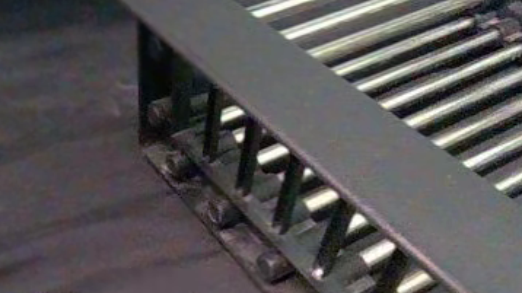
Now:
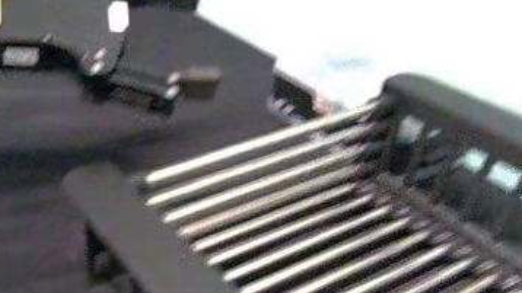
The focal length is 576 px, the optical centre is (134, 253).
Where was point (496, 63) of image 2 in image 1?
out of view
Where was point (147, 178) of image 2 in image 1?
out of view
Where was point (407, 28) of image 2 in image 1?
out of view
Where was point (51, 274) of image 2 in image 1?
[86, 134]
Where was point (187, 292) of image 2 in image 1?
[329, 124]
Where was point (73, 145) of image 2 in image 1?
out of view
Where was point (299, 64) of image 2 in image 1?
out of view
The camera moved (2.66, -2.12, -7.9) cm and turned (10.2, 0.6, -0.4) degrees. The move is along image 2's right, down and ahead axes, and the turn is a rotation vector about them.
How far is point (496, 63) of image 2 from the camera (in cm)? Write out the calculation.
Match in image 1: out of view, so can't triangulate
Depth by eye ≈ 42.2 cm
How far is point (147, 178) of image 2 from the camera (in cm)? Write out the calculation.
Match in image 1: out of view, so can't triangulate
Depth by eye ≈ 31.0 cm
